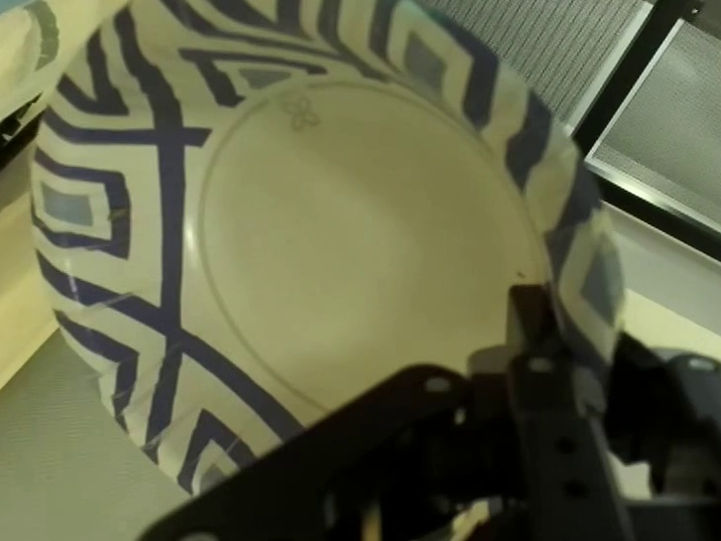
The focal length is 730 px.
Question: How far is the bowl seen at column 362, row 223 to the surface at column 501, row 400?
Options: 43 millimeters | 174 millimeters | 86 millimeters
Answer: 86 millimeters

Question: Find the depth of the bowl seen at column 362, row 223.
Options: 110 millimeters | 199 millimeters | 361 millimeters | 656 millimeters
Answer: 199 millimeters

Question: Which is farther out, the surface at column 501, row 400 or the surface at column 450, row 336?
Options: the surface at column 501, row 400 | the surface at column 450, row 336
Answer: the surface at column 450, row 336

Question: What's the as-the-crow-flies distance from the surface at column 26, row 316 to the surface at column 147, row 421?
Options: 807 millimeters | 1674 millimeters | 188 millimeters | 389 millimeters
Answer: 389 millimeters

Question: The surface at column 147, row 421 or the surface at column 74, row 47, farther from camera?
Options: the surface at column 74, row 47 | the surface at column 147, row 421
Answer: the surface at column 74, row 47

